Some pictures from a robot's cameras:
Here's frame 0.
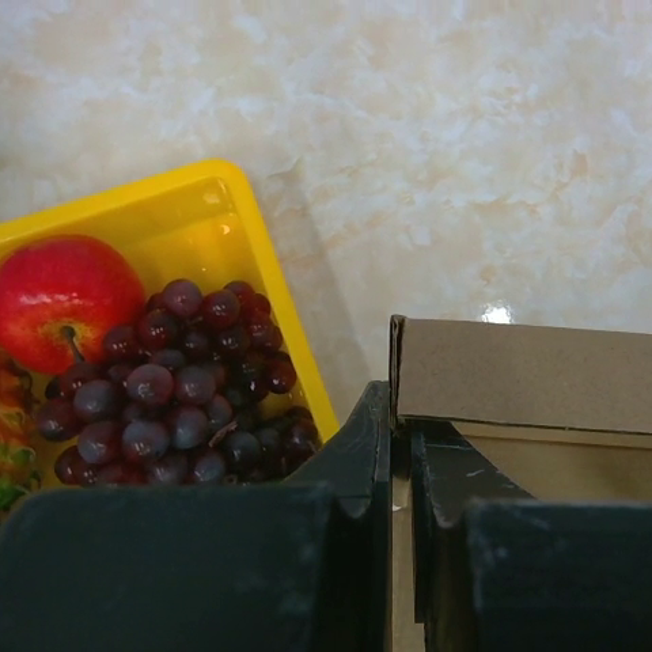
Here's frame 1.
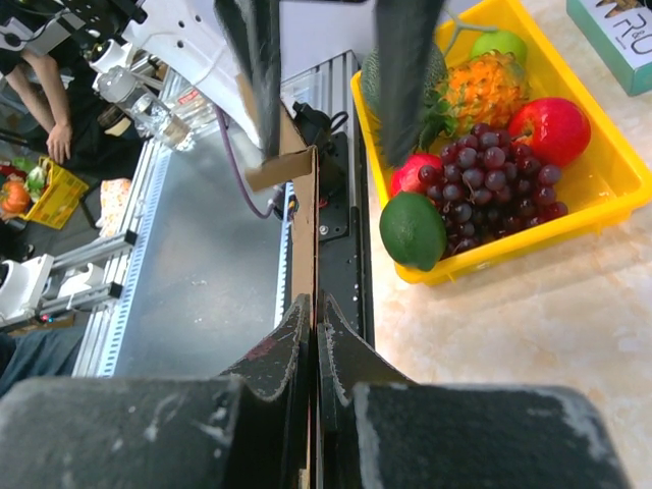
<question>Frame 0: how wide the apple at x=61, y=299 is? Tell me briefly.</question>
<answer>7.4 cm or so.</answer>
